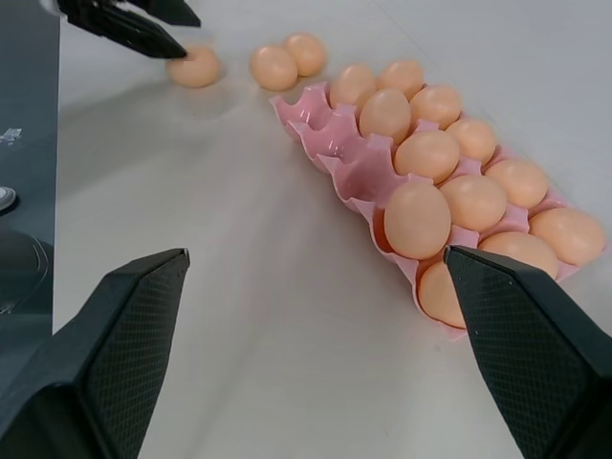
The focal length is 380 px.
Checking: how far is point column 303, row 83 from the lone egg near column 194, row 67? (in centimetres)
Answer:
approx 10.5 centimetres
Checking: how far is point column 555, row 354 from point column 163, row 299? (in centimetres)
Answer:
approx 7.6 centimetres
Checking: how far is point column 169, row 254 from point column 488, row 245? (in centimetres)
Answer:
approx 19.9 centimetres
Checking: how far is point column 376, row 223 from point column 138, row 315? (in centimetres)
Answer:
approx 18.6 centimetres
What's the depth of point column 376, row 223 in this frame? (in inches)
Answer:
9.4 inches.
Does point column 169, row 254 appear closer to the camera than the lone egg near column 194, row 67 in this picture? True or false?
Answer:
true
